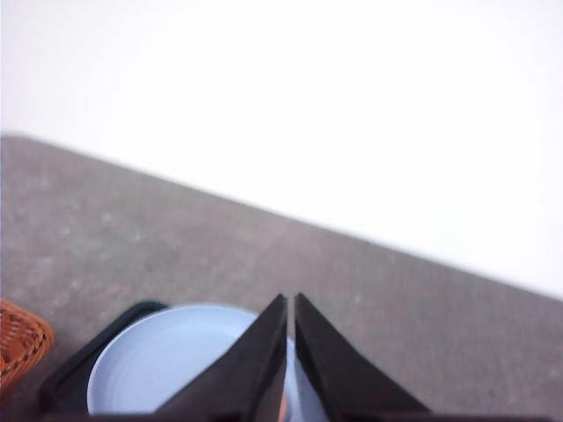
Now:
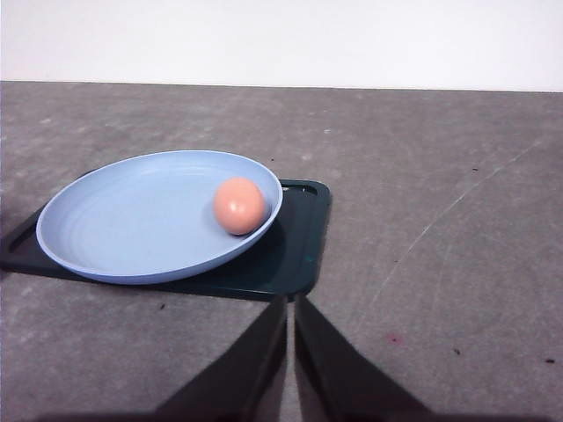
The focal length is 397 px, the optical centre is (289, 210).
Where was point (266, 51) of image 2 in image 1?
[317, 195]
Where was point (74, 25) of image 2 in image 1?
[154, 128]
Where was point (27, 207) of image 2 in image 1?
[77, 333]
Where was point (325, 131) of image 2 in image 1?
[357, 299]
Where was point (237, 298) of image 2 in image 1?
out of view
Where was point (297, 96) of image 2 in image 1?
[335, 243]
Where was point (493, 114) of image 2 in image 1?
[514, 319]
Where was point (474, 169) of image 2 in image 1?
[491, 392]
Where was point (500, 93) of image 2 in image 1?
[523, 291]
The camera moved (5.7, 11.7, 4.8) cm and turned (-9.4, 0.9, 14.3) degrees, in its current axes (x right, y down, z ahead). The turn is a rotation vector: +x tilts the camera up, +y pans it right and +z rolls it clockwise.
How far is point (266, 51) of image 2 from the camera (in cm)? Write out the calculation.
Same point in image 1: (317, 195)
Lens distortion: small
Without the rotation = (317, 195) rotated by (9.4, -0.9, -14.3) degrees = (298, 124)
Parallax in y = 124 − 51 = 73 px
Pixels from centre = 124 − 210 = -86 px
Depth = (focal length × move down − pixels from centre × move ahead) ÷ parallax = (397 × 11.7 − (-86) × 4.8) ÷ 73 = (4644.9 − (-412.8)) ÷ 73 = 5057.7 ÷ 73 = 69.3 cm
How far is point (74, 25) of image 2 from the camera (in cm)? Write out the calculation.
Same point in image 1: (154, 128)
Lens distortion: small
Without the rotation = (154, 128) rotated by (9.4, -0.9, -14.3) degrees = (116, 96)
Parallax in y = 96 − 25 = 71 px
Pixels from centre = 96 − 210 = -114 px
Depth = (focal length × move down − pixels from centre × move ahead) ÷ parallax = (397 × 11.7 − (-114) × 4.8) ÷ 71 = (4644.9 − (-547.2)) ÷ 71 = 5192.1 ÷ 71 = 73.1 cm
